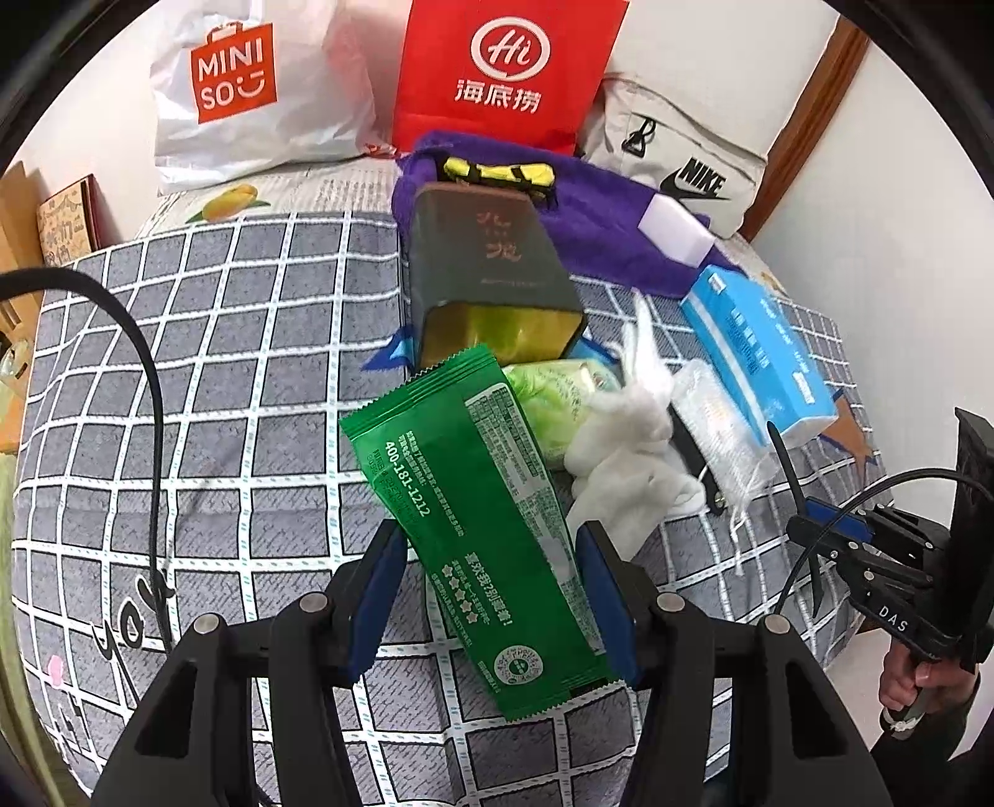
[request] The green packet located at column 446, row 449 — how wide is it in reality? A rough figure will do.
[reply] 44 millimeters
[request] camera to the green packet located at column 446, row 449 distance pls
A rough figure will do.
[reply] 106 millimeters
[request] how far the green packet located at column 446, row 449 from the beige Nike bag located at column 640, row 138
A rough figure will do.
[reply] 500 millimeters
